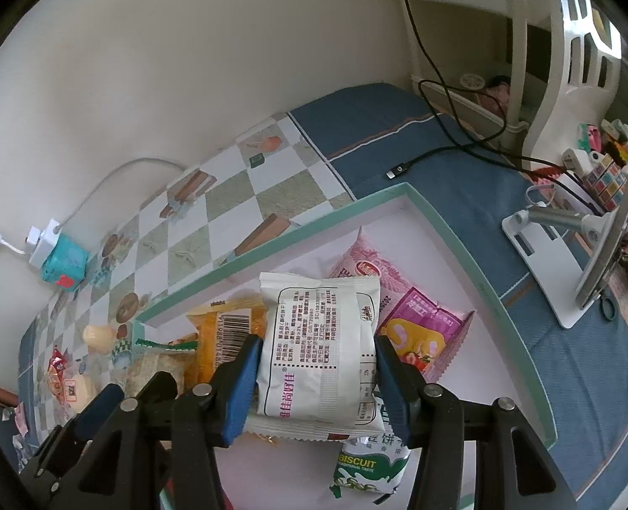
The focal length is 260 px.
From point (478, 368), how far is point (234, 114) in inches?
17.35

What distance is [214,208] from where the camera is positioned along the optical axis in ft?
0.98

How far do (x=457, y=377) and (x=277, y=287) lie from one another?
13.4cm

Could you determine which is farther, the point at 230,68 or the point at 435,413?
the point at 230,68

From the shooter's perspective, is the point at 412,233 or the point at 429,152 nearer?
the point at 412,233

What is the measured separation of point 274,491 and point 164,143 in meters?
0.46

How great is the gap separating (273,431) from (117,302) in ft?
1.03

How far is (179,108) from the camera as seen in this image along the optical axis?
30.7cm

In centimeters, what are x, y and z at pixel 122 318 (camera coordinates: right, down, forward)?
(-24.8, 7.7, 25.9)

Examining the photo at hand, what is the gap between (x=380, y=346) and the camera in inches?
4.11

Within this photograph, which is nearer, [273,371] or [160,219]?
[273,371]

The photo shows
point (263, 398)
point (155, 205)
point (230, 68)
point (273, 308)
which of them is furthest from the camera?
point (155, 205)

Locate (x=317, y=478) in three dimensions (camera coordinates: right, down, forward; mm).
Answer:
(2, 153, 128)

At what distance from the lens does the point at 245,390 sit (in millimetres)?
82

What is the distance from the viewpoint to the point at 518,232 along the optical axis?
17.5 cm

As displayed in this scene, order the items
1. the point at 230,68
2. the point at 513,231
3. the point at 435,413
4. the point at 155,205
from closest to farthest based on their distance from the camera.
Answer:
the point at 435,413
the point at 513,231
the point at 230,68
the point at 155,205

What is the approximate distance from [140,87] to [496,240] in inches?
18.55

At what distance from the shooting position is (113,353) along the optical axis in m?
0.24

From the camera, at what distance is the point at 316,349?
10.5 centimetres

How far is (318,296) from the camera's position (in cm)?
12.3

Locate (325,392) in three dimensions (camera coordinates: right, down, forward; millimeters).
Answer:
(5, 56, 95)

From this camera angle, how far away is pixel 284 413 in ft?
0.30

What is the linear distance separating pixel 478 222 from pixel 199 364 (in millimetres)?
250
